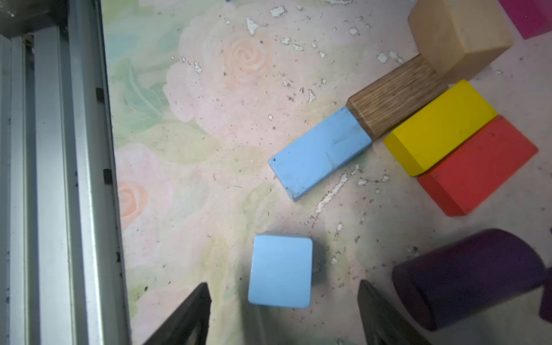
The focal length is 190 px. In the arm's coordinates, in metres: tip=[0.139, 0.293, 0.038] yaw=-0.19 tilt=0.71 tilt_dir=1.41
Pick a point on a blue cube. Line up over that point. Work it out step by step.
Blue cube: at (282, 253)
Where the gripper would land: (280, 289)
Gap right in the image ≈ 0.001 m
Gap up in the image ≈ 0.016 m
Image right, in the arm's axes = (cos(yaw), sin(yaw)) = (cos(-0.19), sin(-0.19)) = (0.982, -0.189)
Image up, in the arm's axes = (-sin(yaw), cos(yaw)) = (0.189, 0.982)
Move = gap right × image right + gap up × image up = 0.001 × (0.982, -0.189) + 0.016 × (0.189, 0.982) = (0.004, 0.016) m
New position = tip + move = (0.139, 0.293) + (0.004, 0.016) = (0.143, 0.309) m
Distance to move = √(0.004² + 0.016²) = 0.016 m
Already lined up (within 0.02 m)? 0.016 < 0.02, so yes
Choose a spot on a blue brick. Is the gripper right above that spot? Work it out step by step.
Blue brick: at (336, 140)
Where the gripper would land: (280, 289)
Gap right in the image ≈ 0.034 m
Gap up in the image ≈ 0.077 m
Image right, in the arm's axes = (cos(yaw), sin(yaw)) = (cos(-0.19), sin(-0.19)) = (0.982, -0.189)
Image up, in the arm's axes = (-sin(yaw), cos(yaw)) = (0.189, 0.982)
Move = gap right × image right + gap up × image up = 0.034 × (0.982, -0.189) + 0.077 × (0.189, 0.982) = (0.048, 0.069) m
New position = tip + move = (0.139, 0.293) + (0.048, 0.069) = (0.187, 0.362) m
Distance to move = √(0.048² + 0.069²) = 0.084 m
Lined up (within 0.02 m)? 0.084 ≥ 0.02, so no
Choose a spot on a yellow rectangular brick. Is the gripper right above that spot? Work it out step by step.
Yellow rectangular brick: at (441, 126)
Where the gripper would land: (280, 289)
Gap right in the image ≈ 0.099 m
Gap up in the image ≈ 0.085 m
Image right, in the arm's axes = (cos(yaw), sin(yaw)) = (cos(-0.19), sin(-0.19)) = (0.982, -0.189)
Image up, in the arm's axes = (-sin(yaw), cos(yaw)) = (0.189, 0.982)
Move = gap right × image right + gap up × image up = 0.099 × (0.982, -0.189) + 0.085 × (0.189, 0.982) = (0.113, 0.065) m
New position = tip + move = (0.139, 0.293) + (0.113, 0.065) = (0.252, 0.358) m
Distance to move = √(0.113² + 0.065²) = 0.130 m
Lined up (within 0.02 m)? 0.130 ≥ 0.02, so no
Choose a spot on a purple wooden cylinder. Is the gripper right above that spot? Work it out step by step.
Purple wooden cylinder: at (487, 268)
Where the gripper would land: (280, 289)
Gap right in the image ≈ 0.100 m
Gap up in the image ≈ 0.010 m
Image right, in the arm's axes = (cos(yaw), sin(yaw)) = (cos(-0.19), sin(-0.19)) = (0.982, -0.189)
Image up, in the arm's axes = (-sin(yaw), cos(yaw)) = (0.189, 0.982)
Move = gap right × image right + gap up × image up = 0.100 × (0.982, -0.189) + 0.010 × (0.189, 0.982) = (0.100, -0.009) m
New position = tip + move = (0.139, 0.293) + (0.100, -0.009) = (0.239, 0.284) m
Distance to move = √(0.100² + (-0.009)²) = 0.100 m
Lined up (within 0.02 m)? 0.100 ≥ 0.02, so no
